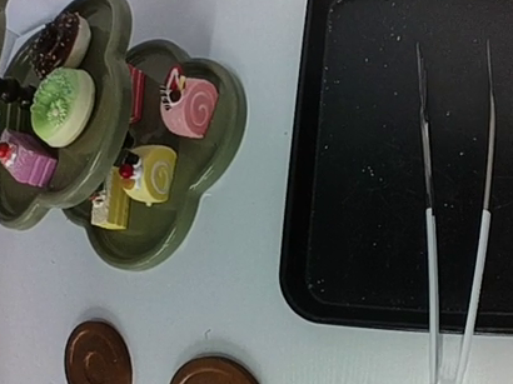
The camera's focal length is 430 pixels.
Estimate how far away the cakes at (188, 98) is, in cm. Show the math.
Actual size ≈ 6.2 cm
Opposite edges: (171, 133), (199, 78)
Size in pixels = √((199 − 171)² + (133 − 78)²) = 62 px
Distance = focal length × actual size / size in pixels = 430 × 6.2 / 62 = 43.0 cm
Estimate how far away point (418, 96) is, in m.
0.362
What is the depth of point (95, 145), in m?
0.309
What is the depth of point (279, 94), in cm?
41.6
